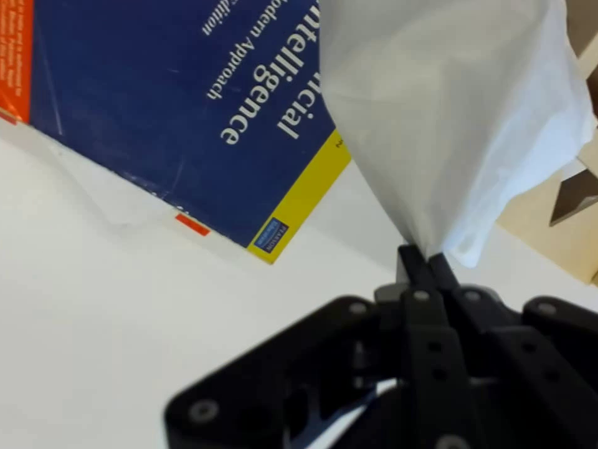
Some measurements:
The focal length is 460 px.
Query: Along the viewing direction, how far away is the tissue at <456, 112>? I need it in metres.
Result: 0.152 m from the camera.
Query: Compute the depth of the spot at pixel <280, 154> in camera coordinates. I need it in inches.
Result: Roughly 12.4 in from the viewpoint.
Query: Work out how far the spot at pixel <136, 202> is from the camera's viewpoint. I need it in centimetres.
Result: I'd estimate 30.6 cm.
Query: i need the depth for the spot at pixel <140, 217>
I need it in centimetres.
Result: The depth is 31.0 cm.
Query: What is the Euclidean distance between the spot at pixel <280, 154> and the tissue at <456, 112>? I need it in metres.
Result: They're about 0.176 m apart.
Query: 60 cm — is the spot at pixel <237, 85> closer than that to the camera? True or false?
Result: true
